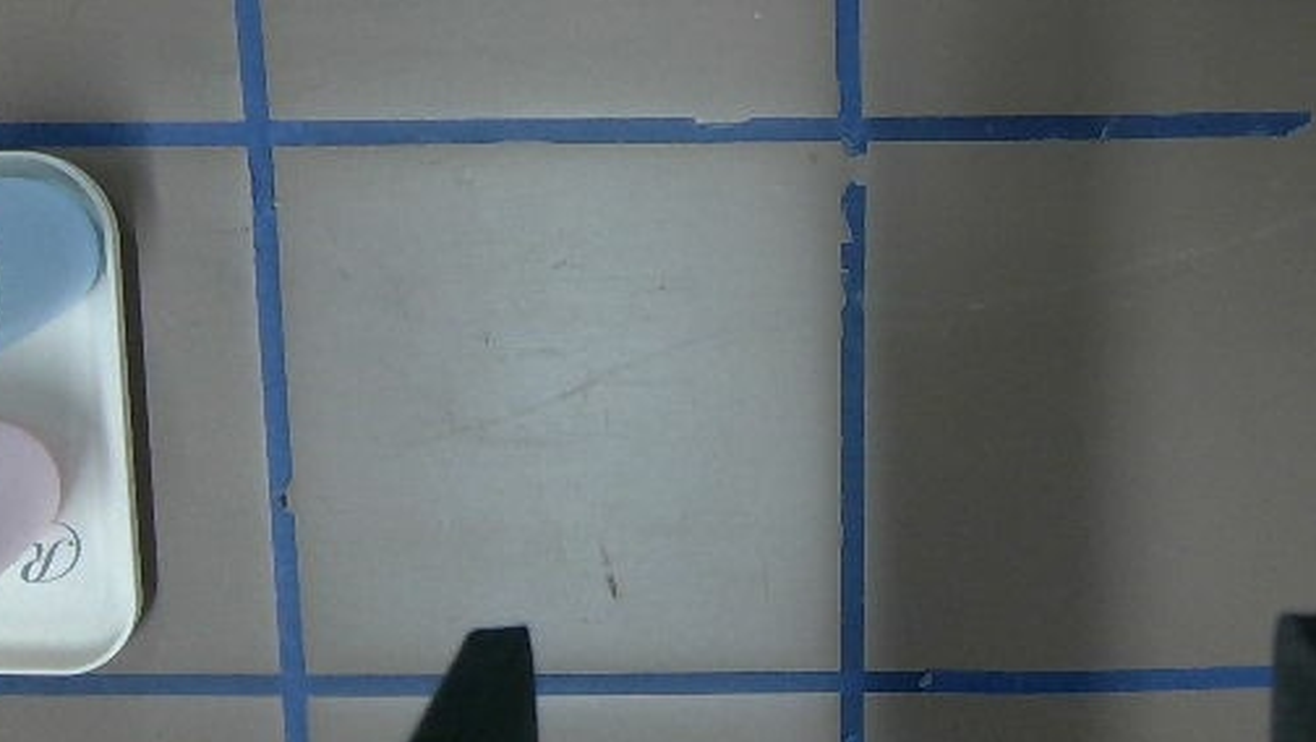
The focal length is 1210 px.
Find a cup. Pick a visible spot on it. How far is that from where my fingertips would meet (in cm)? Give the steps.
Where the fingertips would meet: pixel (897, 645), depth ~ 16.0 cm
Cup: pixel (27, 231), depth ~ 44.6 cm
Ahead = object depth - fingertip depth = 44.6 - 16.0 = 28.6 cm
Right of the fingertips ~ -29.9 cm
Down from the fingertips ~ -5.0 cm
Distance = sqrt(ahead**2 + right**2 + down**2) = sqrt(28.6**2 + (-29.9)**2 + (-5.0)**2) = 41.7 cm
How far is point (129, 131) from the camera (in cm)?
49.4
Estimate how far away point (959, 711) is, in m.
0.531
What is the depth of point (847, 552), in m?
0.521
